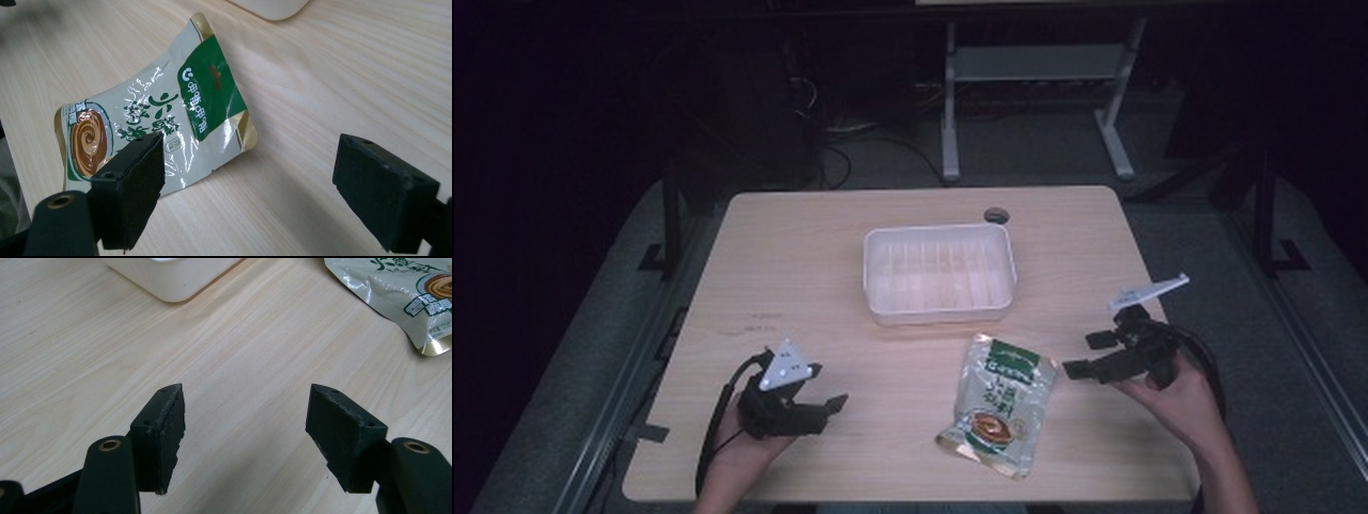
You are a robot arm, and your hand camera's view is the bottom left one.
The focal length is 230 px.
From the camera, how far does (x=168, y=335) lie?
20.6 centimetres

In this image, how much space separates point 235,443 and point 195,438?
0.092 feet

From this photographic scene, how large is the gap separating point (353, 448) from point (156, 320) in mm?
195

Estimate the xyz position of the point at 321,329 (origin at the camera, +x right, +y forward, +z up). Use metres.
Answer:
(0.083, 0.202, 0.049)

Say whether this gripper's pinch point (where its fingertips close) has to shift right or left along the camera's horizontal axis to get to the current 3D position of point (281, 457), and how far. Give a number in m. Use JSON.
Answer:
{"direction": "right", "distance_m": 0.027}

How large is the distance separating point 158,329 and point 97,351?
5.5 cm

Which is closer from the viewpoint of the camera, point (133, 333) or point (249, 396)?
point (249, 396)

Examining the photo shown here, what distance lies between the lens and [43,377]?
0.189 meters

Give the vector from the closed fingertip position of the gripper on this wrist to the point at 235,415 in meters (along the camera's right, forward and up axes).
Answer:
(-0.003, 0.053, -0.013)

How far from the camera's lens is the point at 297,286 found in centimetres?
23.0

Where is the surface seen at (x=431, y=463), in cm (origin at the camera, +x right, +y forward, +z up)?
(5.4, 6.0, -2.0)

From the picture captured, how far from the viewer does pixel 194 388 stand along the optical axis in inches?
7.02

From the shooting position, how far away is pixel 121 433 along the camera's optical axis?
0.534 feet

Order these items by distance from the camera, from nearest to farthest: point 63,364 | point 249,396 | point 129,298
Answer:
point 249,396
point 63,364
point 129,298

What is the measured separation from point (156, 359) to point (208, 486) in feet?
0.355

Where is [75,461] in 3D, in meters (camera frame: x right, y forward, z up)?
(-0.101, 0.154, -0.051)

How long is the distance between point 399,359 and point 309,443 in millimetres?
106

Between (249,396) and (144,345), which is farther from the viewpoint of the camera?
(144,345)

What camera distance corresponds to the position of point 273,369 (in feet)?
0.605

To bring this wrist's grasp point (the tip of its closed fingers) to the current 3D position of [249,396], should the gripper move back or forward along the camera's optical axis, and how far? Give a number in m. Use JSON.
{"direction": "forward", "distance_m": 0.060}

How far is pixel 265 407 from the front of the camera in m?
0.169

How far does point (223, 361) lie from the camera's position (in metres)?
0.190

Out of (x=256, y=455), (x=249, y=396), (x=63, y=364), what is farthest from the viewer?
(x=63, y=364)

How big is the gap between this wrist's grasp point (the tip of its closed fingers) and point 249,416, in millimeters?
55

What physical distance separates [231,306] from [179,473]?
15.5 cm

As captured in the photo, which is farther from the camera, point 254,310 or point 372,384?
point 254,310

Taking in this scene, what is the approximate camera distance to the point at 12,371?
194mm
